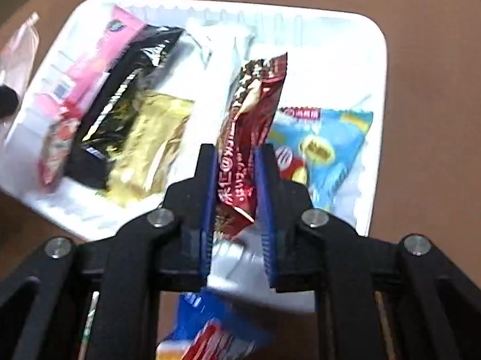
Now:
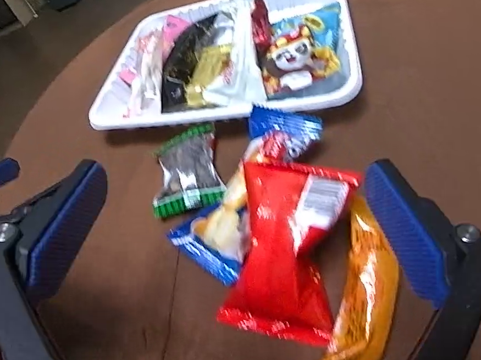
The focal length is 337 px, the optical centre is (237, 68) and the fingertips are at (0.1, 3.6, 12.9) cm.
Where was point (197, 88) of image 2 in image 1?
[124, 173]
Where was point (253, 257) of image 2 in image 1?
out of view
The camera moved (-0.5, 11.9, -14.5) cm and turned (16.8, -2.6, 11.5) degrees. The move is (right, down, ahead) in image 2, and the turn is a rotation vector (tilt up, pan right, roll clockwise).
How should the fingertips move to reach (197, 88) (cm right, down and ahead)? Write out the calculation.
In image 1: (124, 173)
Lens distortion: significant, but it mostly cancels in the depth
Corrected for the turn = (124, 173) rotated by (-16.8, 2.6, -11.5) degrees = (161, 317)
Shift in y = 317 - 88 = 229 px
Pixels from centre = 317 - 68 = 249 px
Depth = (focal length * move down - pixels from centre * move ahead) / shift = (337 * 11.9 - 249 * (-14.5)) / 229 = (4010.3 - (-3610.5)) / 229 = 7620.8 / 229 = 33.3 cm
Right of the camera = (x - centre x) * depth / focal length = (197 - 237) * 33.3 / 337 = -4.0 cm
Down from the camera = (y - centre y) * depth / focal length = (88 - 68) * 33.3 / 337 = 2.0 cm
Offset = (right, down, depth) - fingertips = (-4.0, 2.0, 33.3) - (0.1, 3.6, 12.9) = (-4.1, -1.6, 20.4) cm
Would the fingertips close on that exact spot? no
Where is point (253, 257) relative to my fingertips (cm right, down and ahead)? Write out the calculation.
In image 1: out of view, so can't triangulate
Estimated depth: about 16.8 cm
Right of the camera: about 0.9 cm
Down from the camera: about 10.7 cm
Offset = (right, down, depth) - fingertips = (0.9, 10.7, 16.8) - (0.1, 3.6, 12.9) = (0.8, 7.1, 3.9) cm
Would the fingertips close on that exact spot? no
